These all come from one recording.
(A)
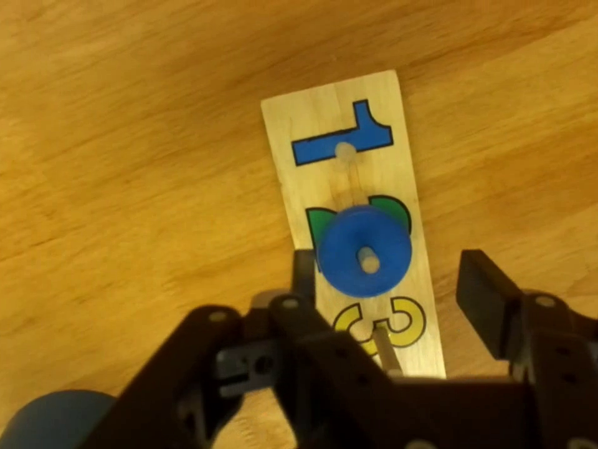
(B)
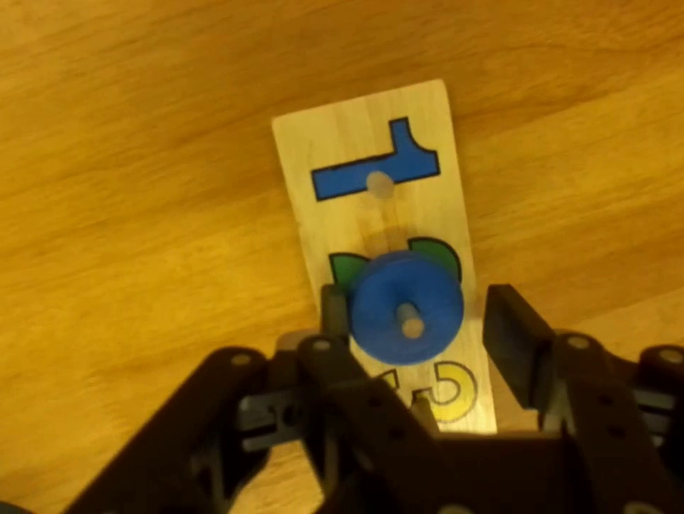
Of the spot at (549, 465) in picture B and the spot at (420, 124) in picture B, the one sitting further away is the spot at (420, 124) in picture B.
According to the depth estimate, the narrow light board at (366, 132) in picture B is 0.164 m from the camera.
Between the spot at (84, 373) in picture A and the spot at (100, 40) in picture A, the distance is 0.145 m.
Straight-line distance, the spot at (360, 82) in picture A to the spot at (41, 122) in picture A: 0.127 m.
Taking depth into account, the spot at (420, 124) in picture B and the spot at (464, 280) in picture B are 0.055 m apart.
